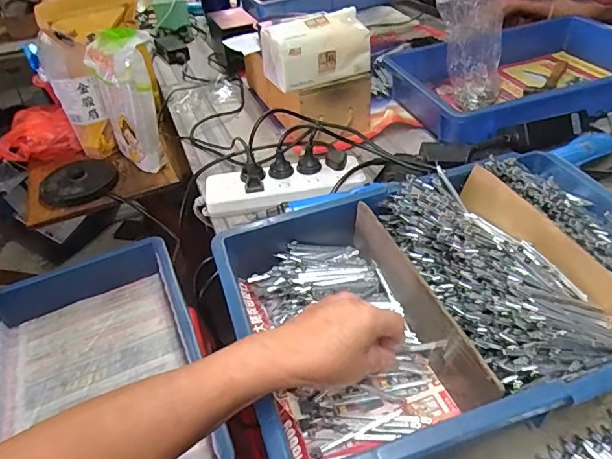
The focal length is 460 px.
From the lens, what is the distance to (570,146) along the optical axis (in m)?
0.64

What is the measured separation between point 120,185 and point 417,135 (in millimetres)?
565

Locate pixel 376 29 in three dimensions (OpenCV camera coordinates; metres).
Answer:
(0.177, -0.498, 1.136)

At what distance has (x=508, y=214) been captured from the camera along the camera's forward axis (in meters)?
0.49

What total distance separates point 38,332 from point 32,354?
0.04 metres

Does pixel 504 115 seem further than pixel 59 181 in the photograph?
No

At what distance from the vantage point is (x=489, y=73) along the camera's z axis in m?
0.78

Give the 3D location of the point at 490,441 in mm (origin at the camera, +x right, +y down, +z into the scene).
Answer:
(156, 179, 385)

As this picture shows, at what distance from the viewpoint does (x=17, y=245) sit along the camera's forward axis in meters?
1.56

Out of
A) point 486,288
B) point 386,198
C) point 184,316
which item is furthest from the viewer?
point 184,316

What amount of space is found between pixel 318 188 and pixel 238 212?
11.5cm

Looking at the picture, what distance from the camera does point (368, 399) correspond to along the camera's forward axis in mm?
413

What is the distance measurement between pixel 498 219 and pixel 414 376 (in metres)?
0.20

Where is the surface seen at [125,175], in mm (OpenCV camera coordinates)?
(-359, -108, 907)

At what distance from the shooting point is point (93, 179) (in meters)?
0.89

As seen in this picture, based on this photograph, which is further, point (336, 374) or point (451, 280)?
point (451, 280)

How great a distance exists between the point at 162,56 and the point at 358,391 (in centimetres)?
96.6

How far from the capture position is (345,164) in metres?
0.66

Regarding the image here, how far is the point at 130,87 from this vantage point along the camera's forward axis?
78.5 cm

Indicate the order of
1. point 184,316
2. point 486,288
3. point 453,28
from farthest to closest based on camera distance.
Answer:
point 453,28
point 184,316
point 486,288

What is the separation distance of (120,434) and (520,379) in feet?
0.95

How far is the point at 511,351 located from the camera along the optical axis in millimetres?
366

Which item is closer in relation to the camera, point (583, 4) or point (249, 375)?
point (249, 375)
